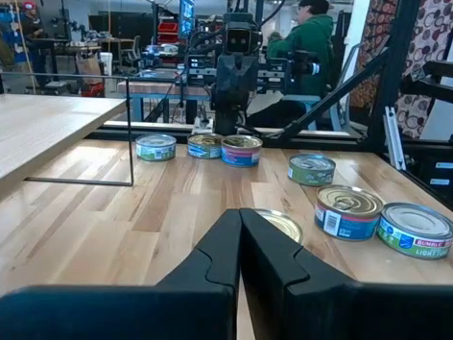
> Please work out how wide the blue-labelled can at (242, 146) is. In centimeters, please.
Approximately 7.5 cm
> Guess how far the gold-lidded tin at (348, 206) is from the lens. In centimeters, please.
Approximately 40.8 cm
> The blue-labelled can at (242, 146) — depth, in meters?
Approximately 0.655 m
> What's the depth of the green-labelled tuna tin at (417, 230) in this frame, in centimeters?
Approximately 37.6 cm
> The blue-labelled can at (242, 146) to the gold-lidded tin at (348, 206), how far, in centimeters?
Approximately 29.1 cm
